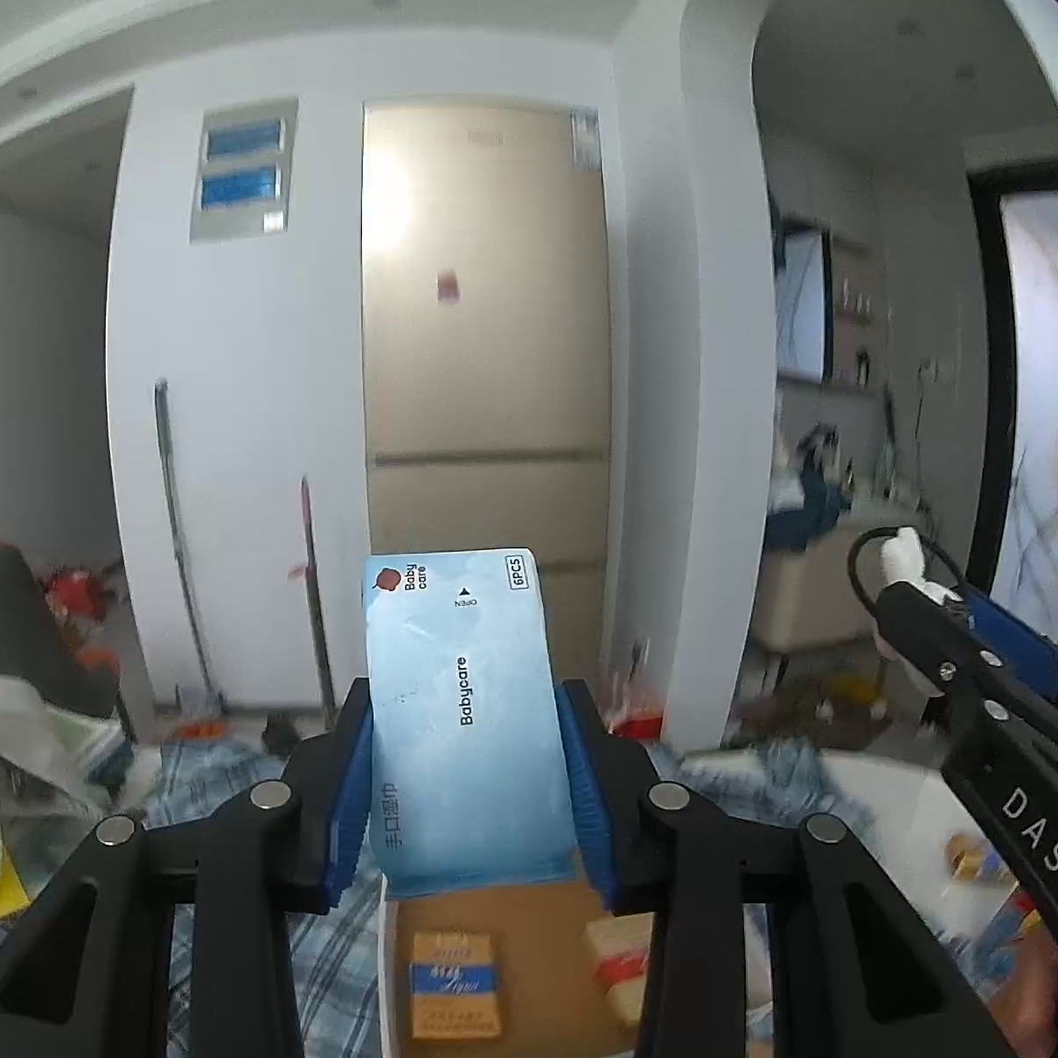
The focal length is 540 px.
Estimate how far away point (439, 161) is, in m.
0.901
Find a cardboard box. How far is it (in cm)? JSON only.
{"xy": [545, 976], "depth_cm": 28.1}
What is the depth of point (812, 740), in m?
1.533
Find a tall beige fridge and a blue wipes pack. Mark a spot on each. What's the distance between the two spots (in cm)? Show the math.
Tall beige fridge: pixel (486, 309), depth ≈ 100.8 cm
Blue wipes pack: pixel (471, 798), depth ≈ 9.6 cm
Offset in the image plane ≈ 54.3 cm
Depth offset = 100.8 − 9.6 = 91.2 cm
Total distance = √(offset in the image plane² + depth offset²) = √(54.3² + 91.2²) = 106.1 cm
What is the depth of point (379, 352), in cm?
101.6
